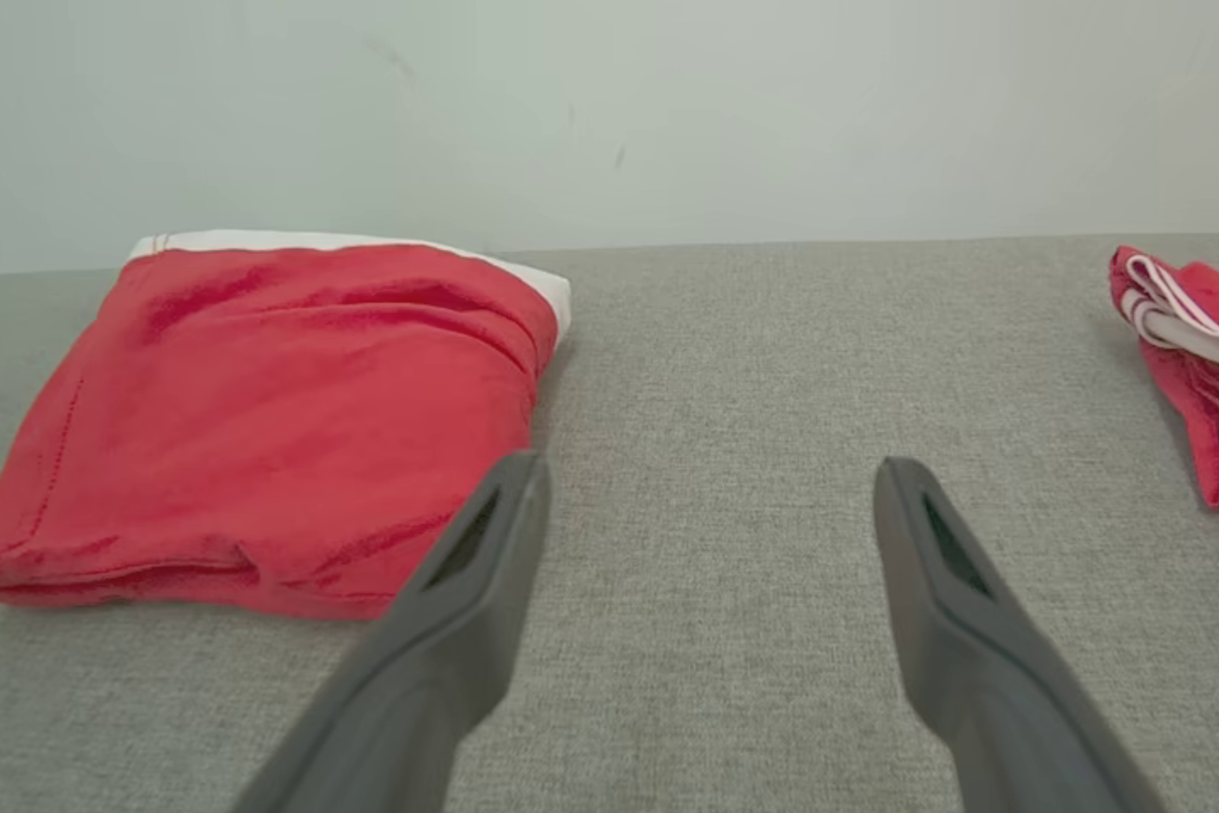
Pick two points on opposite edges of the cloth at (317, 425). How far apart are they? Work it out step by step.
Actual span ≈ 15.0 cm
Edges: (27, 415), (527, 433)
Span in the image = sqrt((527 - 27)^2 + (433 - 415)^2) = 500 px
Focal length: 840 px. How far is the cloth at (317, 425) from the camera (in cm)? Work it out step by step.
Distance from the camera = focal length * actual span / span in the image = 840 * 15.0 / 500 = 25.2 cm
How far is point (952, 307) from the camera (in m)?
0.358
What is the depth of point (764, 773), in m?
0.187
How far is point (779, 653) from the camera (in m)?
0.211
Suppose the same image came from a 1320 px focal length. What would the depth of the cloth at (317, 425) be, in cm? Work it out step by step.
Distance from the camera = focal length * actual span / span in the image = 1320 * 15.0 / 500 = 39.6 cm
